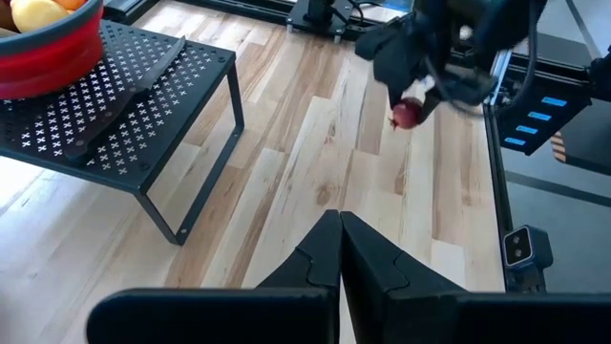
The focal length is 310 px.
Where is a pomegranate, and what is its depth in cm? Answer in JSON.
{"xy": [407, 114], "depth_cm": 43.9}
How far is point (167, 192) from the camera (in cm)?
41.8
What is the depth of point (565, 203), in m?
1.606
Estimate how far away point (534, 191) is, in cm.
163.2
